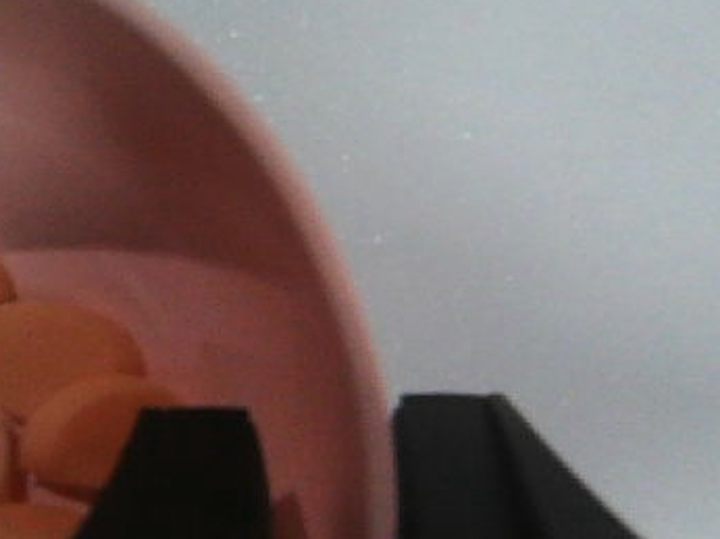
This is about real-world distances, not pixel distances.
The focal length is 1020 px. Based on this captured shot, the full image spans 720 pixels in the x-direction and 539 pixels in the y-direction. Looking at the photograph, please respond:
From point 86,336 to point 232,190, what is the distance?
0.03m

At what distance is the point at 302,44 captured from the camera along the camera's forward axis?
0.559 feet

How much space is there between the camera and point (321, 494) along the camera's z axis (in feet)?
0.41

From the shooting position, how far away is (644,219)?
0.545 ft

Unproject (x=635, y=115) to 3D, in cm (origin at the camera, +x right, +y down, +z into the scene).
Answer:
(4.5, -2.5, 16.8)

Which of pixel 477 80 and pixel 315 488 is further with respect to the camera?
pixel 477 80

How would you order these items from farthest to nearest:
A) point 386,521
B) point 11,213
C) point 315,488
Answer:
point 11,213, point 315,488, point 386,521

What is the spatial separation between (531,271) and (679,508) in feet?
0.14

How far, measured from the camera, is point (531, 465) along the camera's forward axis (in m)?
0.10

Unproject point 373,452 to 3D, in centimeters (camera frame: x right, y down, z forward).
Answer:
(0.1, 1.9, 11.0)

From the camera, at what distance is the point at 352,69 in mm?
170

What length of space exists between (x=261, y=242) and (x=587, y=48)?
0.220ft

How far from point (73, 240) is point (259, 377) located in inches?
1.42

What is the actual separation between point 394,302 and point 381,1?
5.1cm

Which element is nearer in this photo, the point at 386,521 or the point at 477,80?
the point at 386,521

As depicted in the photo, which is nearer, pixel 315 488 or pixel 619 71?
pixel 315 488

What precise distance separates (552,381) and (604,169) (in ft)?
0.12

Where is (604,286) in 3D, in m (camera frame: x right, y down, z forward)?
(0.039, 0.003, 0.166)

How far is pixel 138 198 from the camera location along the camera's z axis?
0.474ft

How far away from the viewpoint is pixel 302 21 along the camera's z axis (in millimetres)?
171

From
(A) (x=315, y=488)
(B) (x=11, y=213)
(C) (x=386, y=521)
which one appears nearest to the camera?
(C) (x=386, y=521)

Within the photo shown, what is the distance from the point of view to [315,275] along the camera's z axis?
0.16 m

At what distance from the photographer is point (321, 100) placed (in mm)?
170
